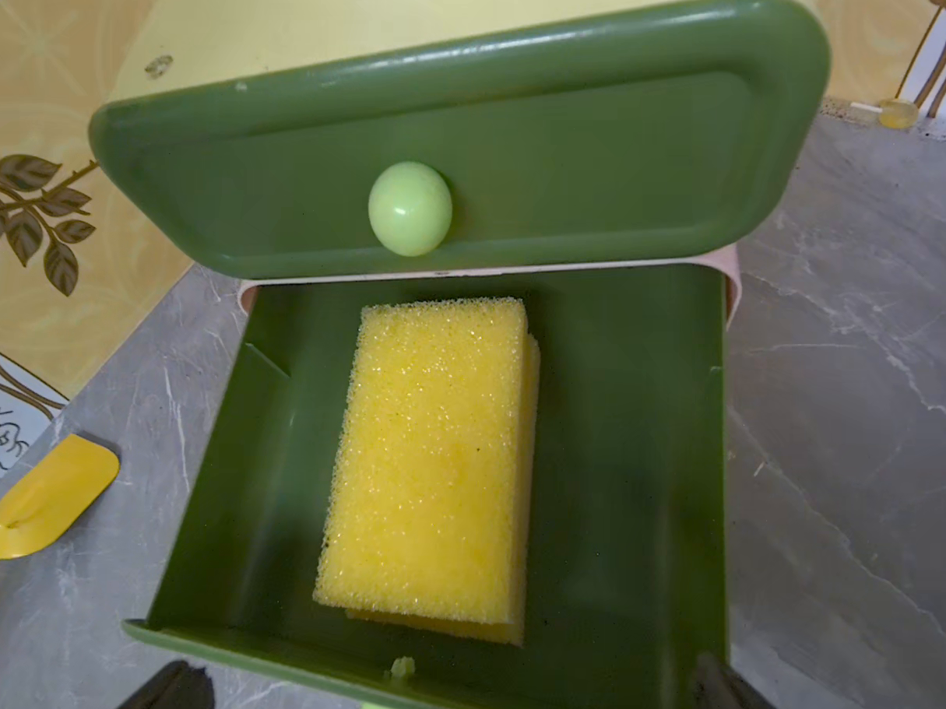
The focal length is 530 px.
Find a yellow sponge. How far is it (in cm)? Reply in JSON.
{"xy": [430, 461], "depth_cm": 19.8}
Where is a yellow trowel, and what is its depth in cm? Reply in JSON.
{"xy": [50, 497], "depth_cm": 36.2}
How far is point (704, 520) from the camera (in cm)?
17.6
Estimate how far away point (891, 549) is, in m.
0.248
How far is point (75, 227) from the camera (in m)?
0.438
